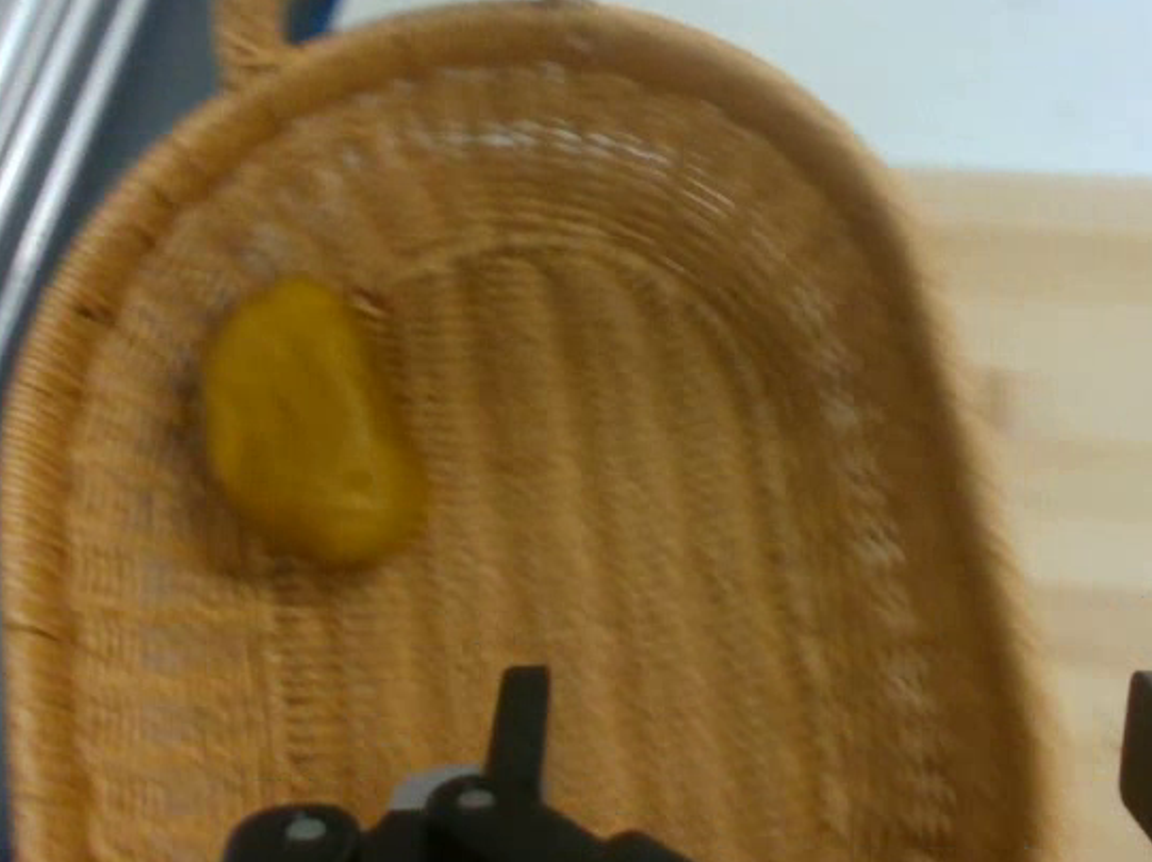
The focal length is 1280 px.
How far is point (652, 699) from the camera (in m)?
0.387
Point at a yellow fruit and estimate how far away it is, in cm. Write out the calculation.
Pixel: (305, 450)
Edge pixels: (254, 296), (353, 566)
Size in the image = sqrt((353 - 254)^2 + (566 - 296)^2) = 288 px
Actual size ≈ 8.5 cm
Depth = focal length * actual size / size in the image = 1280 * 8.5 / 288 = 37.8 cm
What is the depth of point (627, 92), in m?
0.391
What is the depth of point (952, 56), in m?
0.438
